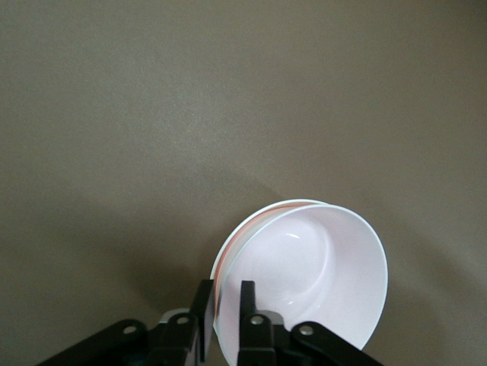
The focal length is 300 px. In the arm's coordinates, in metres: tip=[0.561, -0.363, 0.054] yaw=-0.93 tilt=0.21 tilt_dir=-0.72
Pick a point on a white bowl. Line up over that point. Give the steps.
White bowl: pixel (228, 256)
Spot straight below the gripper: (217, 268)
Offset right in the image ≈ 0.004 m
Offset up in the image ≈ 0.020 m
Image right, in the arm's axes = (cos(yaw), sin(yaw)) = (cos(-0.93), sin(-0.93)) = (0.598, -0.802)
Image up, in the arm's axes = (-sin(yaw), cos(yaw)) = (0.802, 0.598)
Move = offset right * image right + offset up * image up = 0.004 * (0.598, -0.802) + 0.020 * (0.802, 0.598) = (0.018, 0.009) m
Target = tip + move = (0.561, -0.363) + (0.018, 0.009) = (0.579, -0.354) m
Length of the move = sqrt(0.018^2 + 0.009^2) = 0.02012 m
Already lined up (within 0.02 m)? 0.02012 >= 0.02, so no
